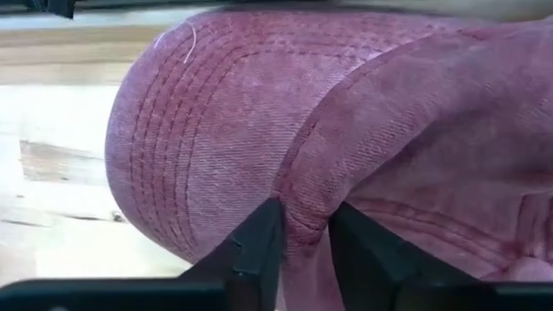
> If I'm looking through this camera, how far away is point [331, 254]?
3.8 in
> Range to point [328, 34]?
4.7 in
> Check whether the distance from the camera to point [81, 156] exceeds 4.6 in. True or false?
true
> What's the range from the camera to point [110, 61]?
6.6 in
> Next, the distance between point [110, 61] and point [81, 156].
2.2 in
